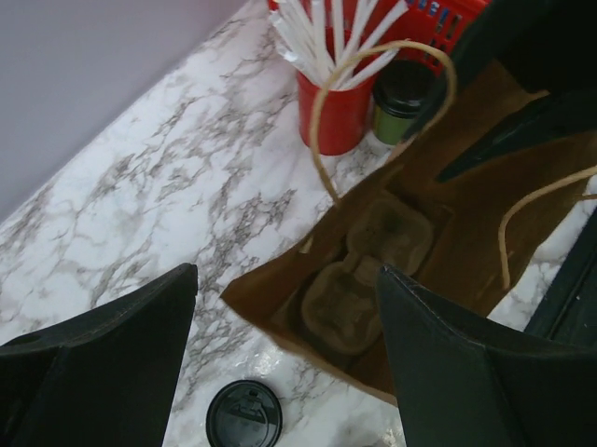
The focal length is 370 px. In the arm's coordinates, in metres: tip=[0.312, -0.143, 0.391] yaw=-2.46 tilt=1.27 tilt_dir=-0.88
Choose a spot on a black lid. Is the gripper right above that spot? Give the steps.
Black lid: at (403, 98)
Going straight down, the gripper lands at: (310, 344)
Gap right in the picture ~ 0.131 m
Gap up in the picture ~ 0.303 m
Picture right, in the arm's axes = (cos(yaw), sin(yaw)) = (cos(-2.46), sin(-2.46)) = (-0.777, -0.630)
Picture up, in the arm's axes = (-sin(yaw), cos(yaw)) = (0.630, -0.777)
Move = gap right * picture right + gap up * picture up = 0.131 * (-0.777, -0.630) + 0.303 * (0.630, -0.777) = (0.089, -0.318) m
Goal = tip + move = (0.312, -0.143) + (0.089, -0.318) = (0.401, -0.461) m
Length of the move = sqrt(0.089**2 + (-0.318)**2) = 0.330 m
Lined up (within 0.02 m)? 0.330 >= 0.02, so no
